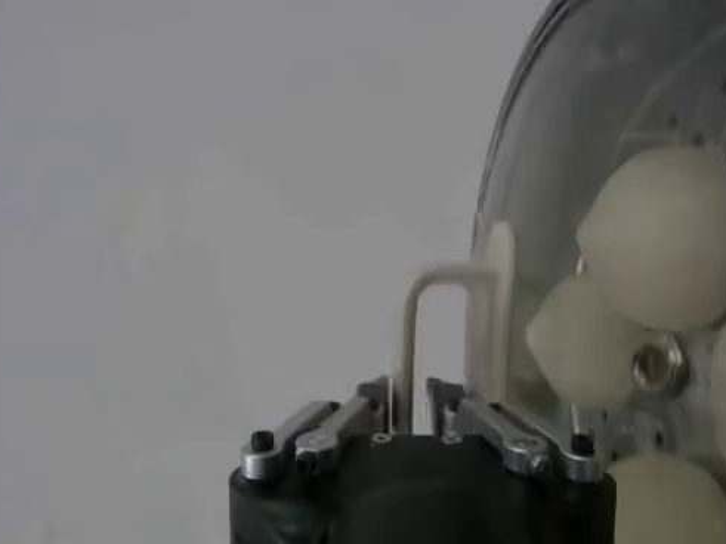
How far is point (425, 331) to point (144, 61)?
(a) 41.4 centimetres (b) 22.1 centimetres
(a)
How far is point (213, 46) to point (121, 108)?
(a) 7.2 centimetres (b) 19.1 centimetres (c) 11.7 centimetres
(c)
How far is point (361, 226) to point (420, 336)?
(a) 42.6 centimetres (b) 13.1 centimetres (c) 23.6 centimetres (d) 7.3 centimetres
(b)
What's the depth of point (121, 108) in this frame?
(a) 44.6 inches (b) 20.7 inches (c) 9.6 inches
(b)
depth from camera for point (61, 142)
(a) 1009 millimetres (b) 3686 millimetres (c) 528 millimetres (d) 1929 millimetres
(c)
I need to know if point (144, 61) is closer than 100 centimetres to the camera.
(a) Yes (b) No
(a)
